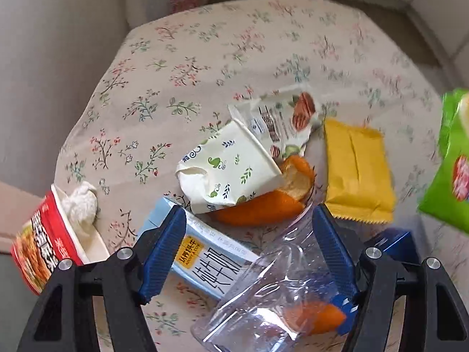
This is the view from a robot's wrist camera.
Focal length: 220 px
**4cm of clearance, enough for the dented paper cup seen at (230, 168)?**
No.

**Now find how far the orange wrapper seen at (359, 193) is from the dented paper cup seen at (230, 168).**
11cm.

**I'd like the distance from the camera to the dented paper cup seen at (230, 168).**
18cm.

